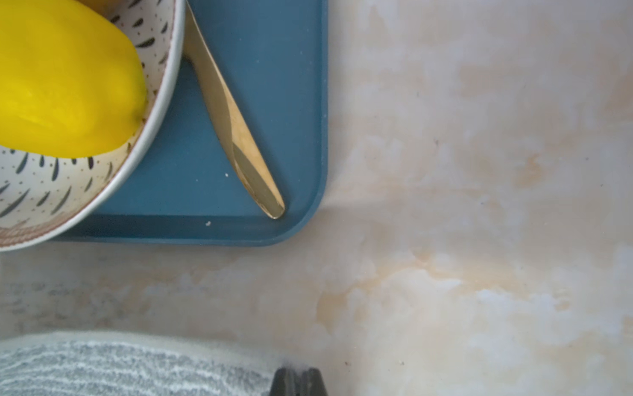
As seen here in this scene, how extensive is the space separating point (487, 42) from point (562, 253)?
0.322 ft

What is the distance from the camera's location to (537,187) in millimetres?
137

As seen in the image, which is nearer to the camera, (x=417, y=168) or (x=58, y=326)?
(x=417, y=168)

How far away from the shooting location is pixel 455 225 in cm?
14.2

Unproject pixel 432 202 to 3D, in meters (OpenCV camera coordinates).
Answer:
(0.057, 0.003, 0.144)

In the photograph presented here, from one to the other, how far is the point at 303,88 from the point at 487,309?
13.8 cm

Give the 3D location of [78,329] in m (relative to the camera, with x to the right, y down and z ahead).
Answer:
(-0.153, 0.078, 0.177)

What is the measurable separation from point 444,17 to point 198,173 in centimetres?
14.9

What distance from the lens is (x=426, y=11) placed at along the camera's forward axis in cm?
14.6

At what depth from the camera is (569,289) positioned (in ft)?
0.440

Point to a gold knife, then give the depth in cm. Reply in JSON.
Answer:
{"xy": [232, 128], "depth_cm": 15.1}

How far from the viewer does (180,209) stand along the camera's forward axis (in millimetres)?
165

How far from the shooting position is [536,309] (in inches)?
5.36

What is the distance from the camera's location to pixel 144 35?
0.152 m

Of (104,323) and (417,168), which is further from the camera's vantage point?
(104,323)

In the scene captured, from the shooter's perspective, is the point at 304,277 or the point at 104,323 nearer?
the point at 304,277

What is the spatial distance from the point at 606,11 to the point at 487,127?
66 mm

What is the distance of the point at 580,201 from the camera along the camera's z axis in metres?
0.134
